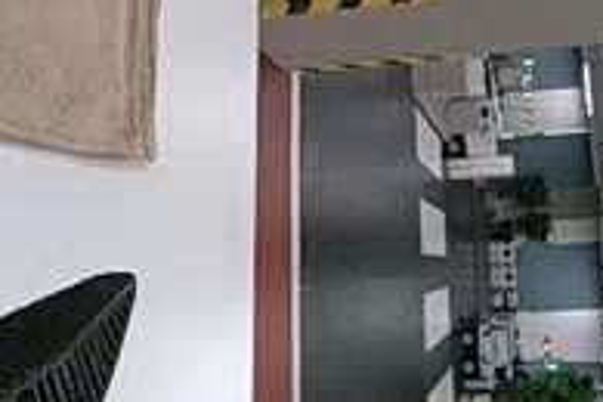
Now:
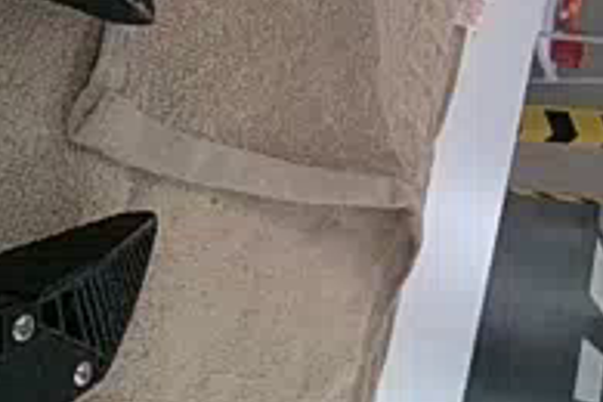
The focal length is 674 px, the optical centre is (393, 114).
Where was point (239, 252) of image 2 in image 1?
out of view
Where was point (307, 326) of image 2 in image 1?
[57, 49]
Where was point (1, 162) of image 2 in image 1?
out of view
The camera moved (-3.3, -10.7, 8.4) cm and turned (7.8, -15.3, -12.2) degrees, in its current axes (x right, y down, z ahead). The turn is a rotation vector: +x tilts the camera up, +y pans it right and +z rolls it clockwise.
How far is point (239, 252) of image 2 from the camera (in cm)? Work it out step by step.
Same point in image 1: out of view, so can't triangulate
Depth by eye ≈ 26.0 cm
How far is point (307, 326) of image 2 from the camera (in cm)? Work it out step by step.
Same point in image 1: (57, 49)
Lens distortion: small
Without the rotation = (57, 49) rotated by (-7.8, 15.3, 12.2) degrees = (270, 97)
Parallax in y = 97 − 326 = -229 px
Pixels from centre = 97 − 114 = -17 px
Depth = (focal length × move down − pixels from centre × move ahead) / parallax = (674 × (-10.7) − (-17) × 8.4) / (-229) = (-7211.8 − (-142.8)) / (-229) = -7069 / (-229) = 30.9 cm
